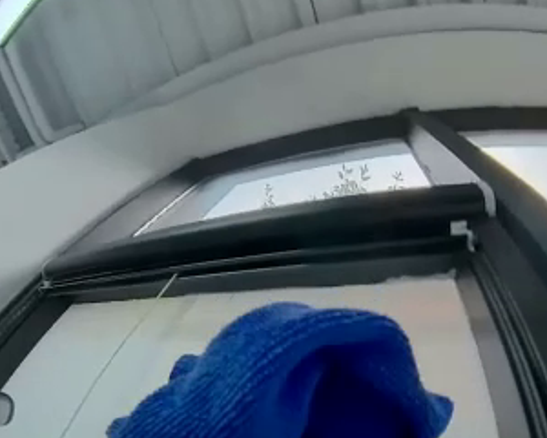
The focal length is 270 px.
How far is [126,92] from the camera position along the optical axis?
1497 millimetres

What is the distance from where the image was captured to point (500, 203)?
247 millimetres

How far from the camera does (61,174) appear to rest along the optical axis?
708 mm

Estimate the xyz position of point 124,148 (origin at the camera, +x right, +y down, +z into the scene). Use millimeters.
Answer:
(-531, -272, 956)

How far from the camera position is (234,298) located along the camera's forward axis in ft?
1.29

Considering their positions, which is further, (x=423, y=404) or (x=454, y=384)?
(x=454, y=384)

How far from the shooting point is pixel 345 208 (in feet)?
1.02

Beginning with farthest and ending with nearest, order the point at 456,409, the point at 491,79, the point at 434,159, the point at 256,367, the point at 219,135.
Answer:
1. the point at 219,135
2. the point at 491,79
3. the point at 434,159
4. the point at 456,409
5. the point at 256,367

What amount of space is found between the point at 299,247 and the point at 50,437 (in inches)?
17.05

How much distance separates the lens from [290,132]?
1.17m

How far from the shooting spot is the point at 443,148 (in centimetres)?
48.7

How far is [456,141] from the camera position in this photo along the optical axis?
1.616 ft

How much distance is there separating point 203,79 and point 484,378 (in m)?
1.39

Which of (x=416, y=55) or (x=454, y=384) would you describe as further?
(x=416, y=55)

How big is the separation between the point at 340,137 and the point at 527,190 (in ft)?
3.00

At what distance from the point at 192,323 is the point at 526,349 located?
0.39m

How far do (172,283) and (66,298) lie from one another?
1.238ft

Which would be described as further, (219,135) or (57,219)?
(219,135)

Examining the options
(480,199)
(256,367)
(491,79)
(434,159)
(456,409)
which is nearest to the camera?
(256,367)

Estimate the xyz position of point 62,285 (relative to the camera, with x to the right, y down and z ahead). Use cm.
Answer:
(-46.8, 12.1, 51.4)

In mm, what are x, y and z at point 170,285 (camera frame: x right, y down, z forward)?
(-166, 101, 416)

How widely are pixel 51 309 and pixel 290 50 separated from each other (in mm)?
1196

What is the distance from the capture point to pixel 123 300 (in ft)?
1.63
